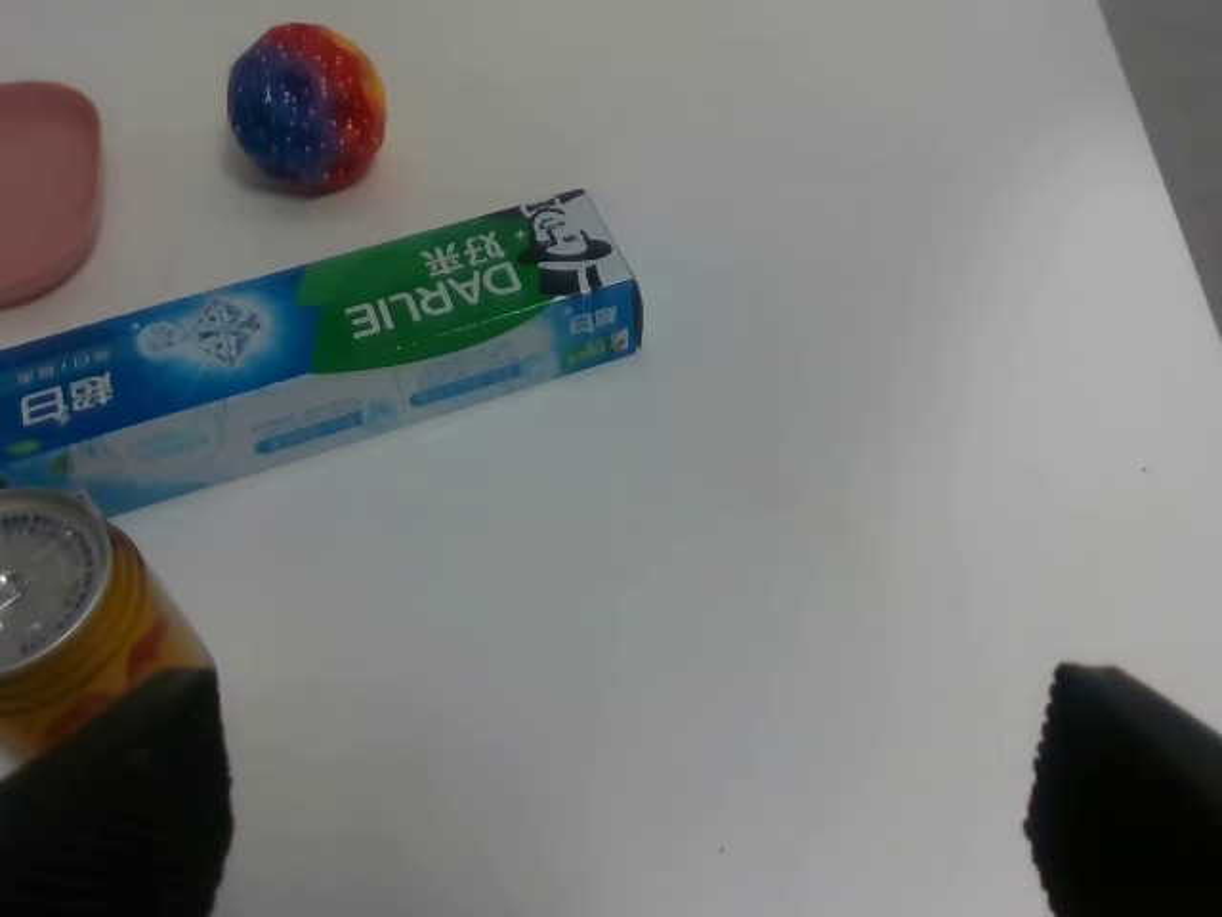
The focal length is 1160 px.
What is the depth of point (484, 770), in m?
0.379
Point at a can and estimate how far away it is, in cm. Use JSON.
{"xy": [90, 625], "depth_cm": 31.7}
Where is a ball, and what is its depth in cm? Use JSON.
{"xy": [308, 96], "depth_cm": 49.0}
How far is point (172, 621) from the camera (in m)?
0.358
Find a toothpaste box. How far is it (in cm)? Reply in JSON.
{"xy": [180, 396], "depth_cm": 41.5}
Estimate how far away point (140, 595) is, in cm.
33.6
